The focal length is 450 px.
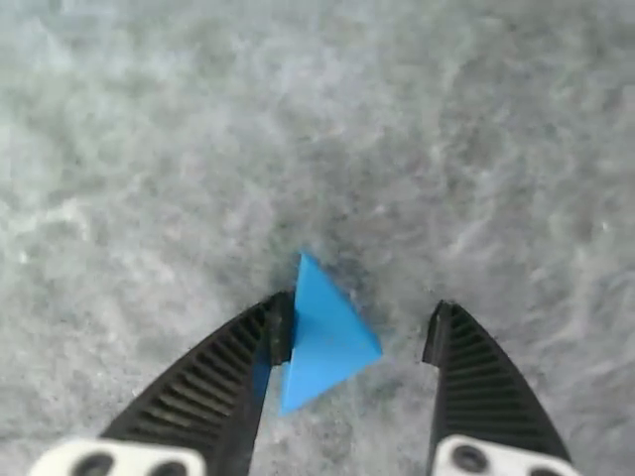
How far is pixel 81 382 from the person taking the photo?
0.128m

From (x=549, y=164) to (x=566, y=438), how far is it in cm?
8.0

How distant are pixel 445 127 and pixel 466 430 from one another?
66 mm

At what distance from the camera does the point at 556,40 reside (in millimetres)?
100

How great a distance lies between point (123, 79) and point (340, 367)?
8.8cm

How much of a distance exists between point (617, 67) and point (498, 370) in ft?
0.240

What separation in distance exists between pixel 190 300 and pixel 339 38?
0.248 ft

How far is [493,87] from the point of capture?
0.103m

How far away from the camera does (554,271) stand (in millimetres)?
115

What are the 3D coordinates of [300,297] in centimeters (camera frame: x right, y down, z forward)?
(-0.7, 1.5, 11.4)

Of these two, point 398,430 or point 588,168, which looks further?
point 398,430

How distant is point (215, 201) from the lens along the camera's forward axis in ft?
0.366

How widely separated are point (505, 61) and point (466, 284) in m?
0.054

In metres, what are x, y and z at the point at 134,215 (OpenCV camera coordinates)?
(-0.048, -0.006, 0.113)

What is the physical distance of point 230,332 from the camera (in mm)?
106

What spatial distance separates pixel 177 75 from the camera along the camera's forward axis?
104mm

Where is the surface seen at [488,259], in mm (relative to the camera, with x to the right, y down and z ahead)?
(41, 5, 114)

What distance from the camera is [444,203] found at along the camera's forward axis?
11.1cm

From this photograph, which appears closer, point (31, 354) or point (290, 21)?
point (290, 21)

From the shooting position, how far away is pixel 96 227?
0.375 feet
